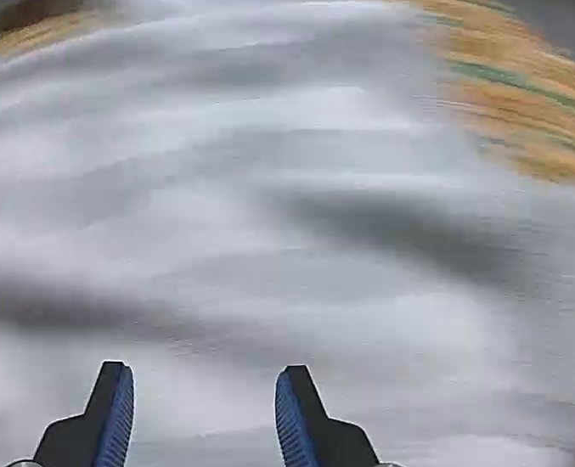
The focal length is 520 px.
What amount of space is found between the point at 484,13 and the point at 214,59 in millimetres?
336

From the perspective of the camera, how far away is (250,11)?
45.3cm

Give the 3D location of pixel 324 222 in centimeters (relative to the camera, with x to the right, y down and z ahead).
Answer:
(2.0, -0.6, 28.0)

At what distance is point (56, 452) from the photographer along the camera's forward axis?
80 millimetres

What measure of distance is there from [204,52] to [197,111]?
81mm

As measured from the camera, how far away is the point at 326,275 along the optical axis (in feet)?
0.845

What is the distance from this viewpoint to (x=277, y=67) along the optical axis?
395 mm

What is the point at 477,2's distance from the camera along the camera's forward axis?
56.8 cm

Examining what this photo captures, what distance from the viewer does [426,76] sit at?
1.266 ft

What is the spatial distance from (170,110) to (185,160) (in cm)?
6.6

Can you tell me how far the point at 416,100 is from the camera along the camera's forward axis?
36.9 cm

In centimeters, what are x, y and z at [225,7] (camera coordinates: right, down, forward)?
(-5.5, -22.2, 47.9)

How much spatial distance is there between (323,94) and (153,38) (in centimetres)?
17.2

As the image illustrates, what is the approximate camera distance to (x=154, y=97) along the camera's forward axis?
38.3 centimetres

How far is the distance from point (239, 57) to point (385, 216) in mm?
205

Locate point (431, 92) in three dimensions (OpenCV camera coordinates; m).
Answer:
(0.112, -0.106, 0.379)

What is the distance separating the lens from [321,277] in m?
0.258
